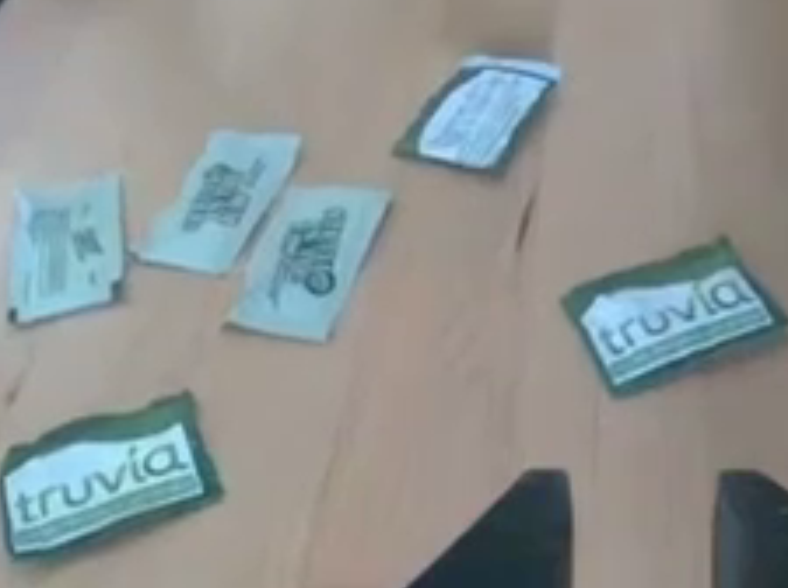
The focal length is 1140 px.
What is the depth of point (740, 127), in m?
0.360
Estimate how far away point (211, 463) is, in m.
0.289
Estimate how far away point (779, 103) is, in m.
0.366
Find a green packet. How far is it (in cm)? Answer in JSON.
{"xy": [113, 470], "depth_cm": 28.7}
